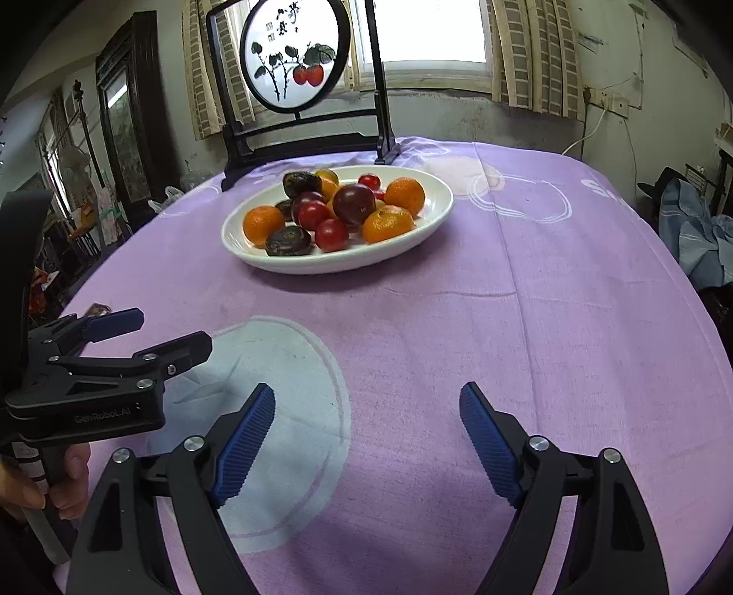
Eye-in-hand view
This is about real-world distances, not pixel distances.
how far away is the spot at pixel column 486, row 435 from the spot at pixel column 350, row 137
Roughly 52.8 cm.

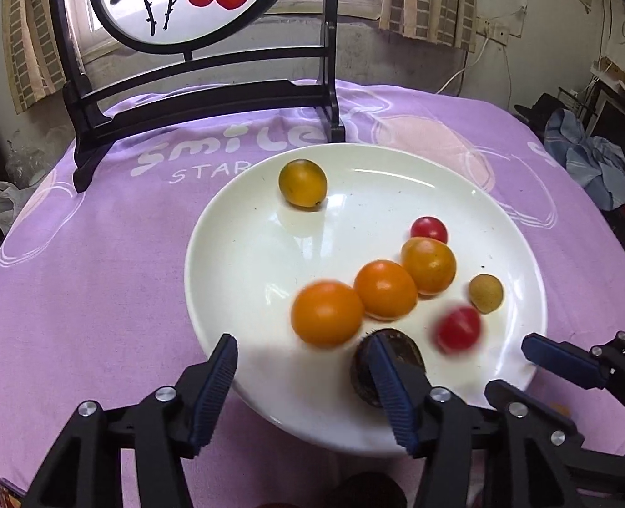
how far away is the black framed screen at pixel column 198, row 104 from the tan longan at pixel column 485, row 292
Roughly 37.2 cm.

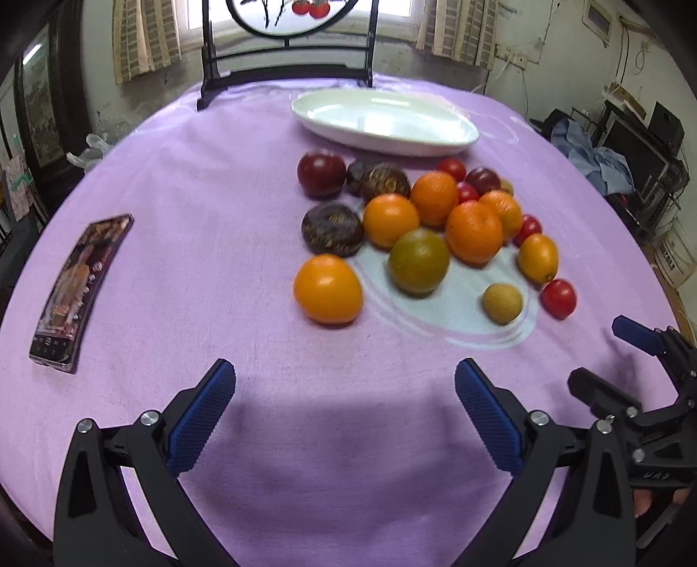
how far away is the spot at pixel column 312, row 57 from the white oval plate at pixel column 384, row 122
Roughly 90.1 cm.

